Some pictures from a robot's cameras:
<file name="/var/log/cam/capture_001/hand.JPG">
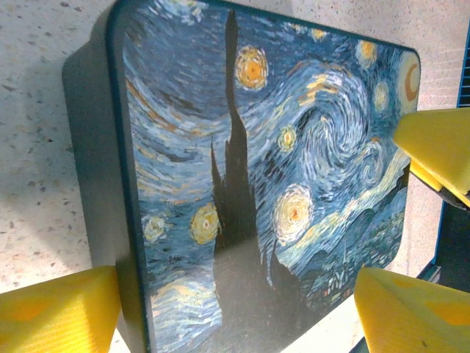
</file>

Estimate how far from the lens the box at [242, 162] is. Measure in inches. around 3.4 inches
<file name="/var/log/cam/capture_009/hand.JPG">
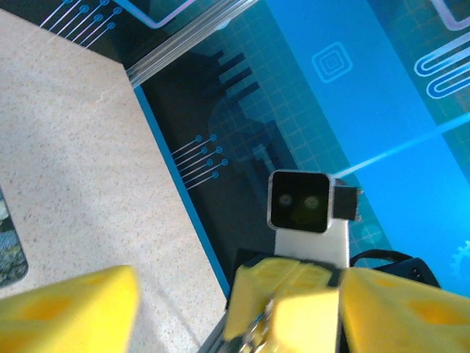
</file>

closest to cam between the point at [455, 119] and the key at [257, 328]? the key at [257, 328]
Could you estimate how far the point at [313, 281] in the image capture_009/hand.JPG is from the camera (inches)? around 5.4 inches
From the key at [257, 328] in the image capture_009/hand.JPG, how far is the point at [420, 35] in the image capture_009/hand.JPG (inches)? around 28.7 inches
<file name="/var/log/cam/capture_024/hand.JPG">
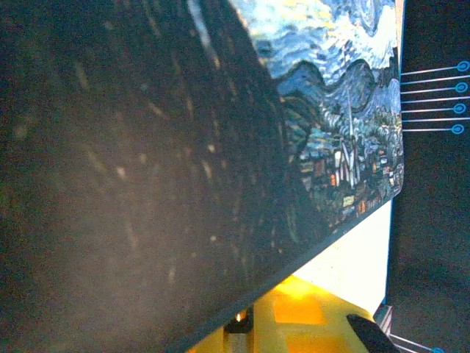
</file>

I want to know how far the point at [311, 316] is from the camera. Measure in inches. around 2.5 inches
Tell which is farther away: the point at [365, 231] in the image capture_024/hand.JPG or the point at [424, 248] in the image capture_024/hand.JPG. the point at [424, 248] in the image capture_024/hand.JPG
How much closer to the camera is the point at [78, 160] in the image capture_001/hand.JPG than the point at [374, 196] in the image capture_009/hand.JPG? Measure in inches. 21.2 inches
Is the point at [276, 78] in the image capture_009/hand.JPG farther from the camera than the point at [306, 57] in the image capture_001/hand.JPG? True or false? true
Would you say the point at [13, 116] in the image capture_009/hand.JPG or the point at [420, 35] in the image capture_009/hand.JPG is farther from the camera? the point at [420, 35] in the image capture_009/hand.JPG
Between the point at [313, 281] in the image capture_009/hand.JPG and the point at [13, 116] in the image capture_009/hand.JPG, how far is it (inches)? around 19.2 inches
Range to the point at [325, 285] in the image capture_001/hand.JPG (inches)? around 5.2 inches
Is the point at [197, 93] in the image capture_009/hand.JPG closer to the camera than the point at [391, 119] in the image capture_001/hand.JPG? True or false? false
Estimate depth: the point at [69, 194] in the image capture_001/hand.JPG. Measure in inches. around 4.9 inches
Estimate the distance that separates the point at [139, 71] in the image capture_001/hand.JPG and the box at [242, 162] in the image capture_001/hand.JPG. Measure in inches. around 1.5 inches
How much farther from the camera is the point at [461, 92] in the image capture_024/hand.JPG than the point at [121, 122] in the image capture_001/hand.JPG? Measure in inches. 17.5 inches
